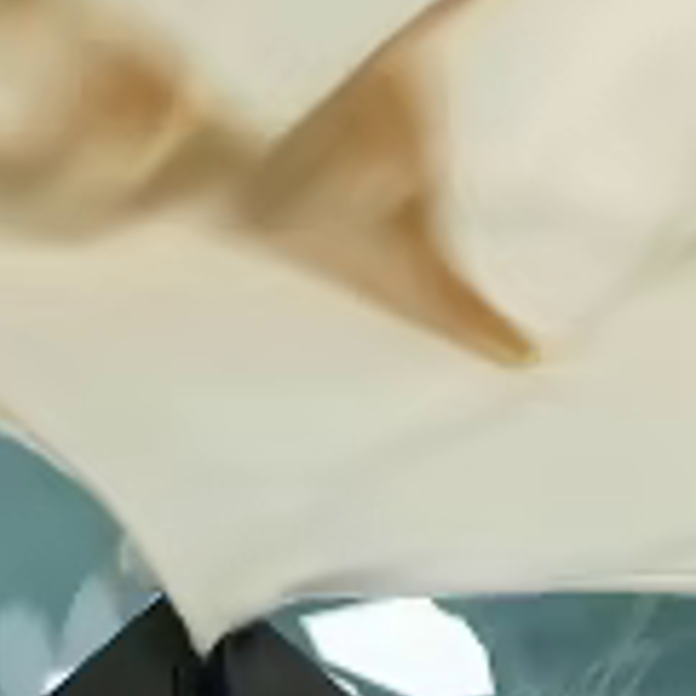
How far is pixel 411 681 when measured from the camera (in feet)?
1.204

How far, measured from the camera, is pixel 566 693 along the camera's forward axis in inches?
16.04

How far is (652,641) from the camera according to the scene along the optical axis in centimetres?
42.5

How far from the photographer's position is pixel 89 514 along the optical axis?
0.292m

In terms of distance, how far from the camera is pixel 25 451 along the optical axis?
27.8 cm

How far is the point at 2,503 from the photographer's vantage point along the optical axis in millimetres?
278

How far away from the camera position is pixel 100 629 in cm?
30.3

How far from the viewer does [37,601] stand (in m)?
0.291
